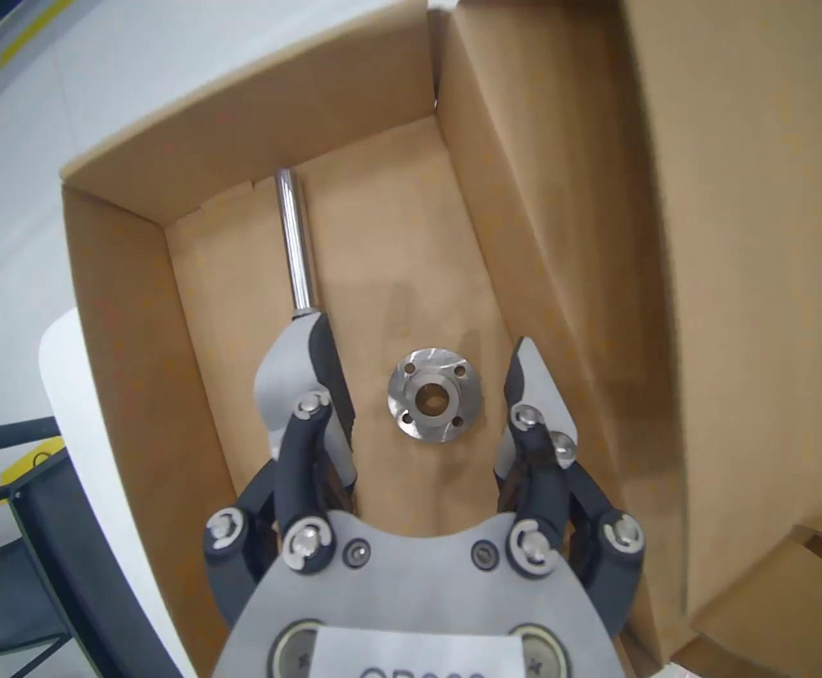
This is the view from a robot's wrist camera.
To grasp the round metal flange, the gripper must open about 5.4 cm.
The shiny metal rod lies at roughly 18.0 cm from the camera.
